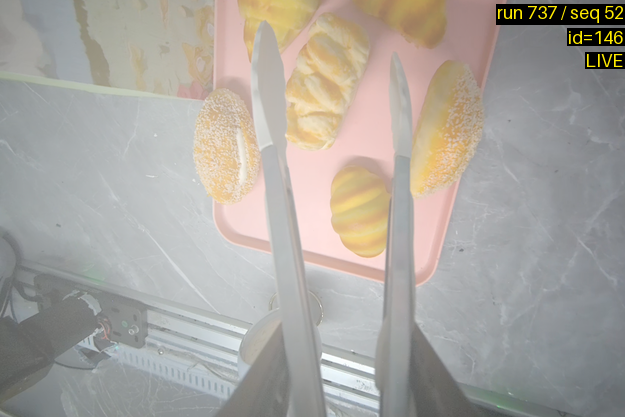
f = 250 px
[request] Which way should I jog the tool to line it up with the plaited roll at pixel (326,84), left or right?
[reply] left
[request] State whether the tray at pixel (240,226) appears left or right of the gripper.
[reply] left
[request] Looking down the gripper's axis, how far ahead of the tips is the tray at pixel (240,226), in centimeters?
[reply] 19.9 centimeters
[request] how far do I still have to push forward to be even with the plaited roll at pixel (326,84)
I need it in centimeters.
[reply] 16.9 centimeters
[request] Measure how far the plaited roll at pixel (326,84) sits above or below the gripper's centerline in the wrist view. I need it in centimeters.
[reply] 6.7 centimeters up
